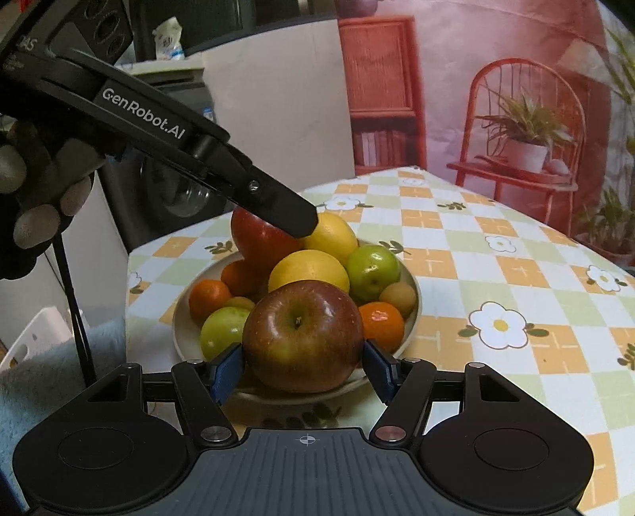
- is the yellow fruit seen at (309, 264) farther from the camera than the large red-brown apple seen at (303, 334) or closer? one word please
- Farther.
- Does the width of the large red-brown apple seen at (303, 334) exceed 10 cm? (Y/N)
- N.
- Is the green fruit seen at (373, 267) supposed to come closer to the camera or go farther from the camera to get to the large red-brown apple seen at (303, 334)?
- Closer.
